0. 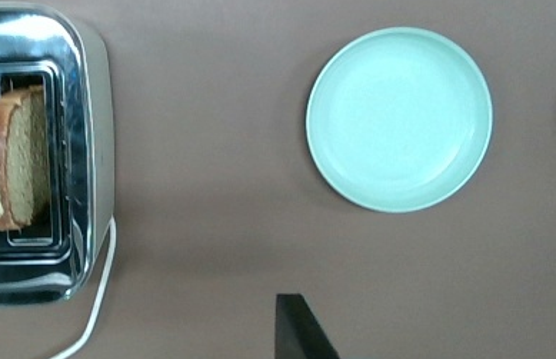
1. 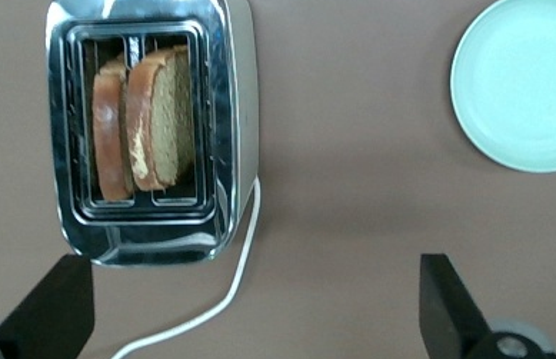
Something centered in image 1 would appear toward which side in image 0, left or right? Left.
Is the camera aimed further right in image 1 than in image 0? No.
